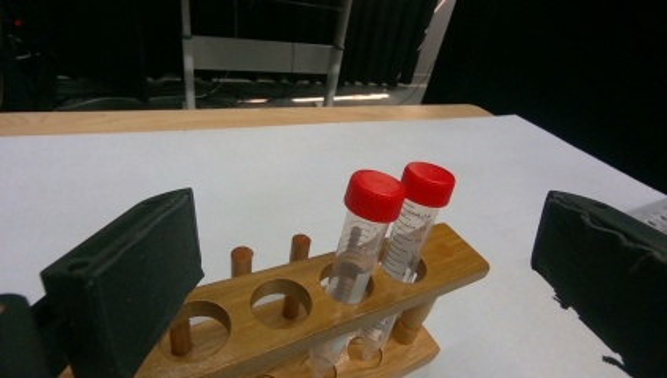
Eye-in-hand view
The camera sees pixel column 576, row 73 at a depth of 104 cm.
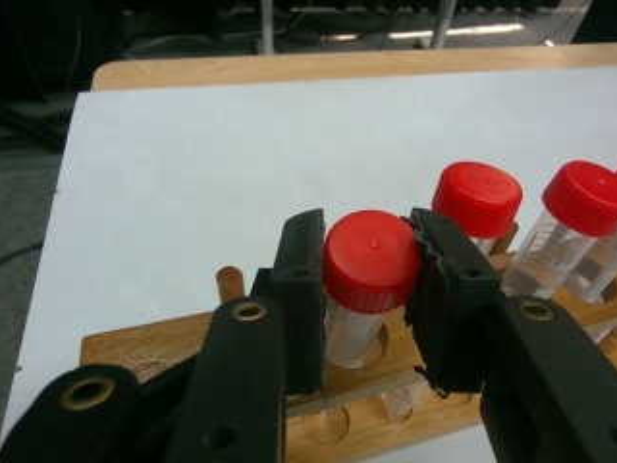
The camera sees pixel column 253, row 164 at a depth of 31 cm.
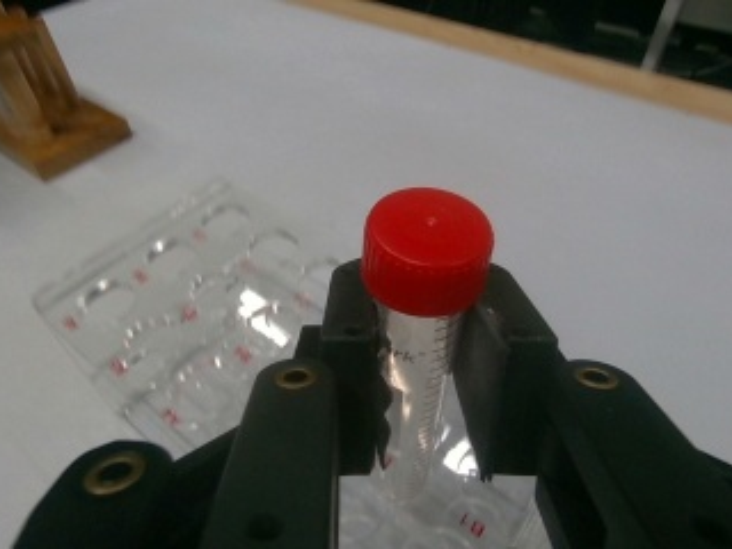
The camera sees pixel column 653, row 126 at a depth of 34 cm.
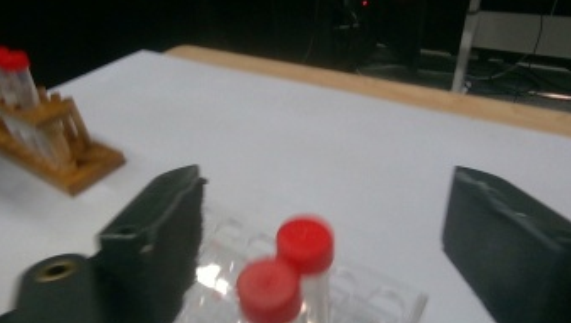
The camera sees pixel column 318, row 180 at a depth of 36 cm.
